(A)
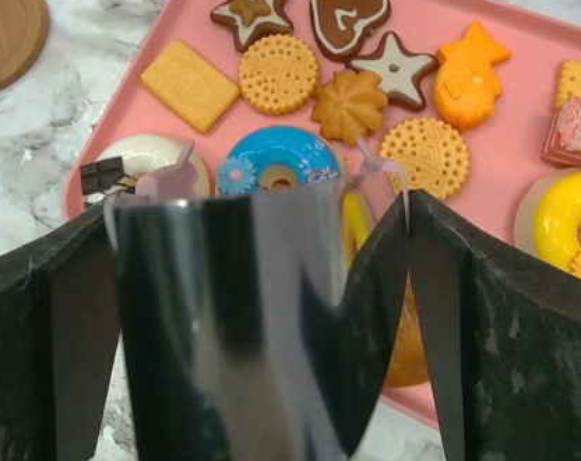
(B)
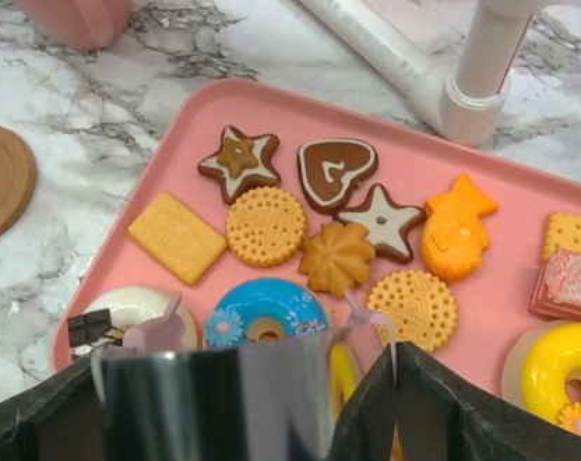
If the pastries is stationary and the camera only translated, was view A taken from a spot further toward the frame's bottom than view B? Yes
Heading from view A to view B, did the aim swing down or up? Up
